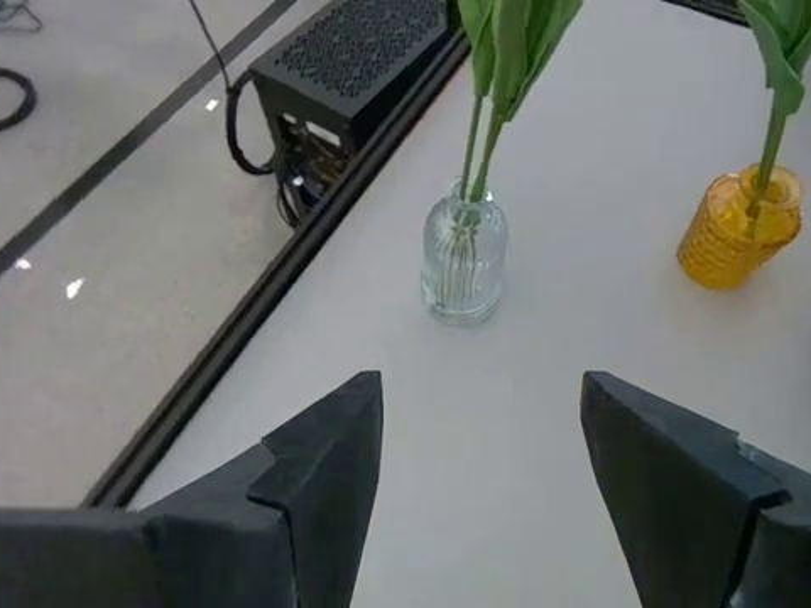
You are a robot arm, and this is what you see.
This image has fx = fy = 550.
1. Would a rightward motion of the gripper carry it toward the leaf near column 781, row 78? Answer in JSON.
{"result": true}
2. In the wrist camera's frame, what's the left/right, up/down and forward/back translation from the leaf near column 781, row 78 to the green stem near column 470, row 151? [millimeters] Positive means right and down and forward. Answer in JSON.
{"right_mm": -164, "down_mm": 27, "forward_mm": 44}
